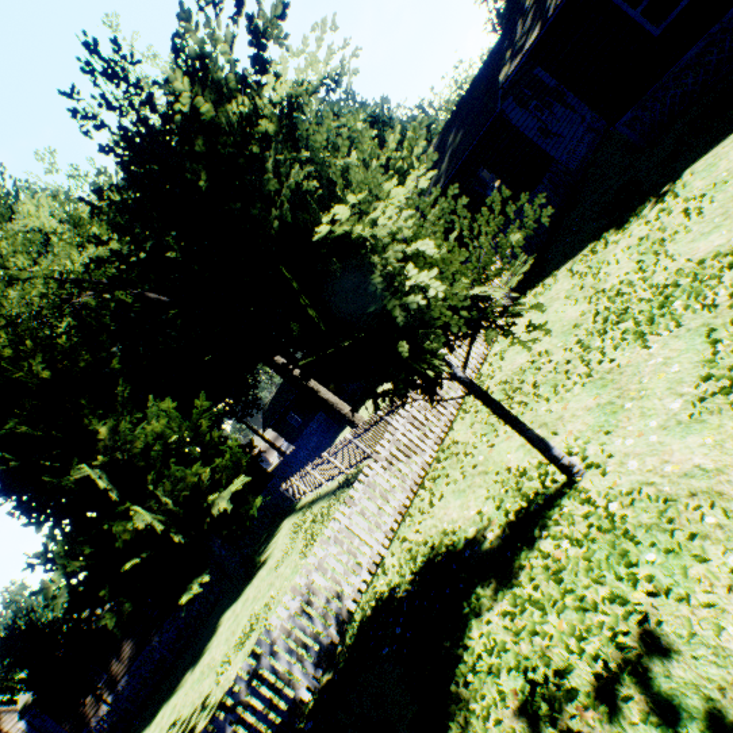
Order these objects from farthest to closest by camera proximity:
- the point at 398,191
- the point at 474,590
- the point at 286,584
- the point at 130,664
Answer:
the point at 130,664
the point at 286,584
the point at 474,590
the point at 398,191

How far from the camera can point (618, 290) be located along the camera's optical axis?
810 cm

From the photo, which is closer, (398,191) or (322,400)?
(398,191)

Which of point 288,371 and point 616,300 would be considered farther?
point 616,300

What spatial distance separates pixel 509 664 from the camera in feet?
14.6

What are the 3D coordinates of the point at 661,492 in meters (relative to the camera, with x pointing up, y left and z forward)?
(-1.21, -2.80, 4.31)

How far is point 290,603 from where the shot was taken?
7.59 m

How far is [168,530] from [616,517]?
19103mm

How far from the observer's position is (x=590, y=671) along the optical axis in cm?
359

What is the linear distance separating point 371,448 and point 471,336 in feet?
33.2

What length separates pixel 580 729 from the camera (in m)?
3.65

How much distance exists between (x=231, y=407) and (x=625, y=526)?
32192 millimetres

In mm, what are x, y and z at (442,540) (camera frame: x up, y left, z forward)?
(-2836, -1222, 7143)

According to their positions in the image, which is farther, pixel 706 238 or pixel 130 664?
pixel 130 664

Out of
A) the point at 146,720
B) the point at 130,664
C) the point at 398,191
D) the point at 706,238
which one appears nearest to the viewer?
the point at 398,191

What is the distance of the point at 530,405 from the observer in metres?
7.94

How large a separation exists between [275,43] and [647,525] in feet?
18.8

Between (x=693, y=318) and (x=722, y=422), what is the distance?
2.03 metres

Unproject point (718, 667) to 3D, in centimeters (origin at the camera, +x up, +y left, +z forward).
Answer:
(-217, -252, 327)

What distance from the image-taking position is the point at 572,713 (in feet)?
11.5

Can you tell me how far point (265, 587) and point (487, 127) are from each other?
2073 centimetres

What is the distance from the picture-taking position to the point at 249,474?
71.0ft

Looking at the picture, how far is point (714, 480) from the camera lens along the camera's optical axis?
3984 mm
